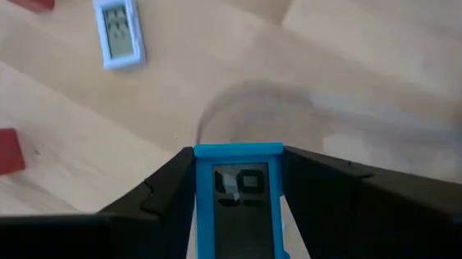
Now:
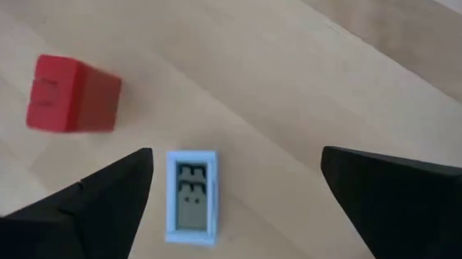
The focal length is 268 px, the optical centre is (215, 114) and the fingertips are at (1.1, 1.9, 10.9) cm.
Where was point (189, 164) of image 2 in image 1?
[112, 7]
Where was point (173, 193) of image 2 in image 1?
[104, 32]
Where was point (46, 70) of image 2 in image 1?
out of view
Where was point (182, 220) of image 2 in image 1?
[114, 51]
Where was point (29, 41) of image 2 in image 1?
out of view
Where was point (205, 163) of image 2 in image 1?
[123, 2]
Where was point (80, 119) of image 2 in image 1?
out of view
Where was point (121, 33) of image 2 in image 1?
out of view
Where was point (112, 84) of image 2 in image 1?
out of view
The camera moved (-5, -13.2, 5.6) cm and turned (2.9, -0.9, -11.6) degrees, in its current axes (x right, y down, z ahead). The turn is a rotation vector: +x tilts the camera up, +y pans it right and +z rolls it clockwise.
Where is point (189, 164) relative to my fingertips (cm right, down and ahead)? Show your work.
Same point in image 1: (112, 7)
Lens distortion: small
With the camera's turn undone = (112, 7) rotated by (-2.9, 0.9, 11.6) degrees = (140, 5)
Disparity in y = 5 - 164 = -159 px
Pixels from centre = 5 - 114 = -109 px
Depth = (focal length * move down - pixels from centre * move ahead) / disparity = (268 * (-13.2) - (-109) * 5.6) / (-159) = (-3537.6 - (-610.4)) / (-159) = -2927.2 / (-159) = 18.4 cm
Right of the camera = (x - centre x) * depth / focal length = (189 - 215) * 18.4 / 268 = -1.8 cm
Down from the camera = (y - centre y) * depth / focal length = (164 - 114) * 18.4 / 268 = 3.4 cm
From the fingertips = (right, down, depth) - fingertips = (-1.8, 3.4, 18.4) - (1.1, 1.9, 10.9) = (-2.9, 1.5, 7.5) cm
Between the fingers? no
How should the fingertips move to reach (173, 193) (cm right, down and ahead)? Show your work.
Same point in image 1: (104, 32)
Lens distortion: small
With the camera's turn undone = (104, 32) rotated by (-2.9, 0.9, 11.6) degrees = (128, 27)
Disparity in y = 27 - 193 = -166 px
Pixels from centre = 27 - 114 = -87 px
Depth = (focal length * move down - pixels from centre * move ahead) / disparity = (268 * (-13.2) - (-87) * 5.6) / (-166) = (-3537.6 - (-487.2)) / (-166) = -3050.4 / (-166) = 18.4 cm
Right of the camera = (x - centre x) * depth / focal length = (173 - 215) * 18.4 / 268 = -2.9 cm
Down from the camera = (y - centre y) * depth / focal length = (193 - 114) * 18.4 / 268 = 5.4 cm
From the fingertips = (right, down, depth) - fingertips = (-2.9, 5.4, 18.4) - (1.1, 1.9, 10.9) = (-4.0, 3.5, 7.5) cm
Between the fingers? no
